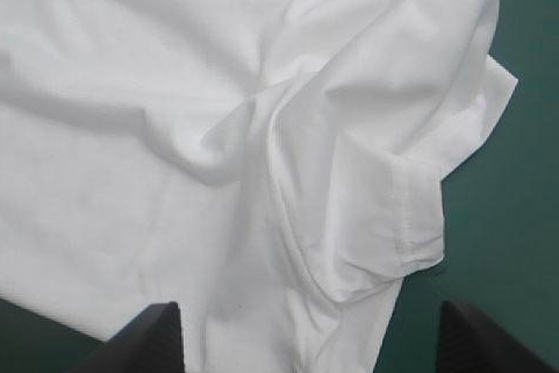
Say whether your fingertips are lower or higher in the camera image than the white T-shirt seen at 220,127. lower
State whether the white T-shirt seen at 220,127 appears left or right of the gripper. left
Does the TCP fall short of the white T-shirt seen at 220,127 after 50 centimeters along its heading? no
